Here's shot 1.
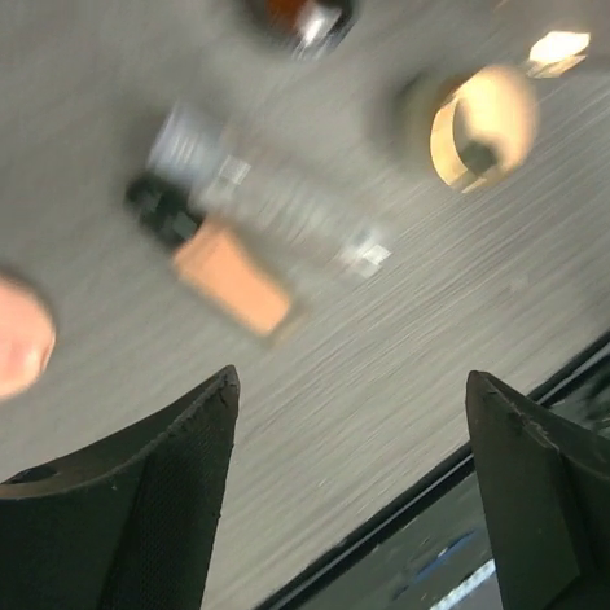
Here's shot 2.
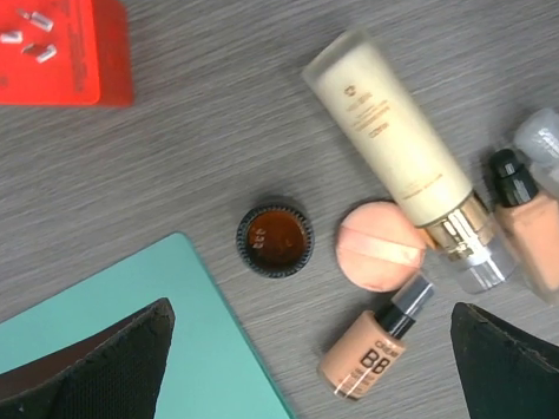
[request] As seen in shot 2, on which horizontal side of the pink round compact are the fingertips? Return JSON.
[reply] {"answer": "left"}
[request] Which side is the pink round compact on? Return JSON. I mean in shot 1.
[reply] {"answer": "left"}
